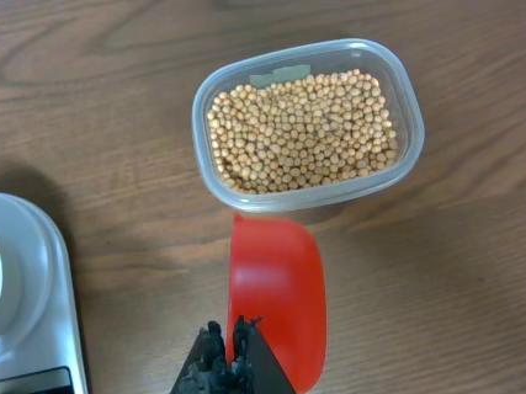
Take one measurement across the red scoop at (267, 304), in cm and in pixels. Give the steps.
Physical span ≈ 2.7 cm
Opposite edges: (230, 303), (326, 307)
Apparent span = √((326 - 230)² + (307 - 303)²) = 96 px
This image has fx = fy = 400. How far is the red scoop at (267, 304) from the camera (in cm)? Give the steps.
Distance from the camera = focal length × physical span / apparent span = 400 × 2.7 / 96 = 11.2 cm
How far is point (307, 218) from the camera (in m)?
0.343
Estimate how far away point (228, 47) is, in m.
0.389
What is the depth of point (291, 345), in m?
0.104
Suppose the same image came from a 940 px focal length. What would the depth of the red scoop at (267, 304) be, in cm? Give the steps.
Distance from the camera = focal length × physical span / apparent span = 940 × 2.7 / 96 = 26.4 cm
